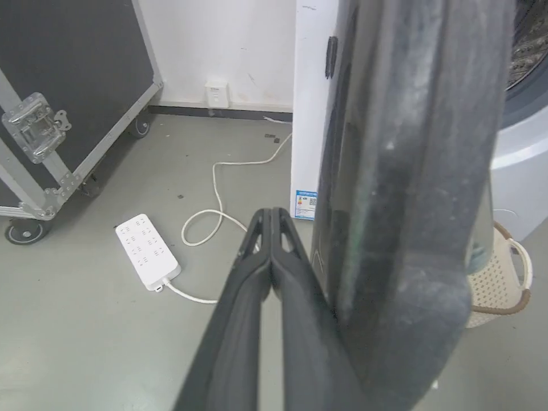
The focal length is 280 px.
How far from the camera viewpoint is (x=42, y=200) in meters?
0.657

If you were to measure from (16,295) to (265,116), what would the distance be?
1.009m

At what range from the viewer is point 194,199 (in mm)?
905

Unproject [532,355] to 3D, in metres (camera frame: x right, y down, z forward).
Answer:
(0.539, 0.315, 0.558)

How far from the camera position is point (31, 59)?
592mm

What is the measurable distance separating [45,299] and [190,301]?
14.68 inches

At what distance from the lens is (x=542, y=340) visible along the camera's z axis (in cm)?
57.7

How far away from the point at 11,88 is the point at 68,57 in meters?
0.193

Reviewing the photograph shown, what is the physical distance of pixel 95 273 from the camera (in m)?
0.739

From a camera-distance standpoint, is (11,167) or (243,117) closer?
(11,167)

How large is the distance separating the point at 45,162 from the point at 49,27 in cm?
32.2

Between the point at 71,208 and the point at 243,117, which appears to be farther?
the point at 243,117

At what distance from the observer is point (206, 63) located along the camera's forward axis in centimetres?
106.8

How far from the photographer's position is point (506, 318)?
2.007ft

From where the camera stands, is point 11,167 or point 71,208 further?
point 71,208

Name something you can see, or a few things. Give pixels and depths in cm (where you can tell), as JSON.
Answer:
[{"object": "door", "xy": [409, 172]}, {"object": "white power strip", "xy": [147, 252], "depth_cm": 74.4}, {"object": "looped white cable", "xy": [209, 217]}]

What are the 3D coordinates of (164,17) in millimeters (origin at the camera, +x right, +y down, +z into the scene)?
(-396, -674, 969)

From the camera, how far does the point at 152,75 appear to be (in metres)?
1.090
